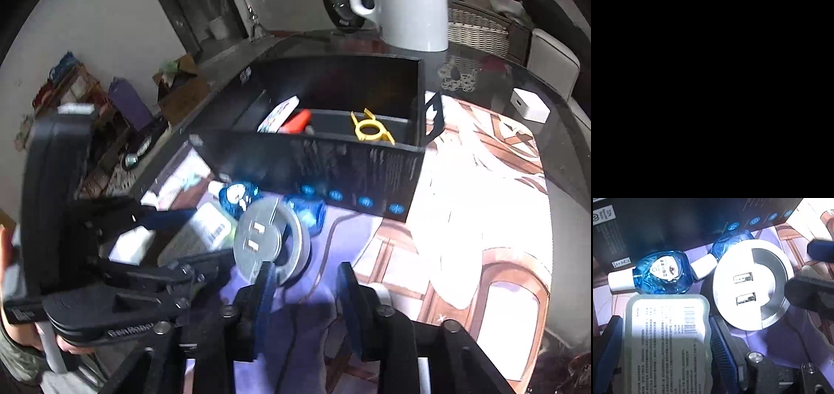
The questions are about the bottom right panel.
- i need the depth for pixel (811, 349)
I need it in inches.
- 5.8 in
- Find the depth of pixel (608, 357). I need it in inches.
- 3.2 in
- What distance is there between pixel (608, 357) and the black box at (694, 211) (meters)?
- 0.089 m
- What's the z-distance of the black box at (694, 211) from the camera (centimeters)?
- 9.9 cm
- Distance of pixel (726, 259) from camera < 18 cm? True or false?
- true
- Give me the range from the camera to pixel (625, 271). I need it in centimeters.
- 11.3 cm
